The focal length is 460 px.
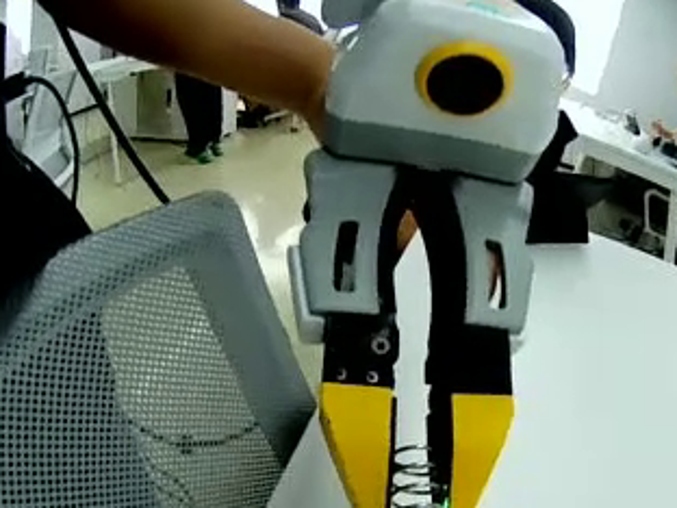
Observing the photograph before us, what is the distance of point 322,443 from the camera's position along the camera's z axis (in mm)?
288

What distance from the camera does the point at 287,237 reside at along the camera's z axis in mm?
2261

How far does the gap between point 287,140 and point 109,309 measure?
3.773 meters

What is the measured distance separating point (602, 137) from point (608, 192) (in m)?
1.634

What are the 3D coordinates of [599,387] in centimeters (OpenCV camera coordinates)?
(23.8, 11.5, 35.5)

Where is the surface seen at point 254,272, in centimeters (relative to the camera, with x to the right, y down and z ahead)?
(-5.3, 1.0, 28.7)

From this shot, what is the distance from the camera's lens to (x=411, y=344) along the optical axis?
39.0cm

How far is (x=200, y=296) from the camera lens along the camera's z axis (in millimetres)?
267

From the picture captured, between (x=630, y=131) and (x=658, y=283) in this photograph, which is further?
(x=630, y=131)

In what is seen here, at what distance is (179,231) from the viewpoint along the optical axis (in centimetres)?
24.9

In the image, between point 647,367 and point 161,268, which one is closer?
point 161,268

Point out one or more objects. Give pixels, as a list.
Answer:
- grey mesh chair [48,480]

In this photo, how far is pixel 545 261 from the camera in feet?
1.877

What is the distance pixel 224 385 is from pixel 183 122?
12.179ft

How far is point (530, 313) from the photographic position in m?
0.452

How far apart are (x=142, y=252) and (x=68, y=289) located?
46 millimetres

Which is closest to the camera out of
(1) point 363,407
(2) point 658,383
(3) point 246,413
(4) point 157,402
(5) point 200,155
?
(1) point 363,407

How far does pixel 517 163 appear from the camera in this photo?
15.5cm
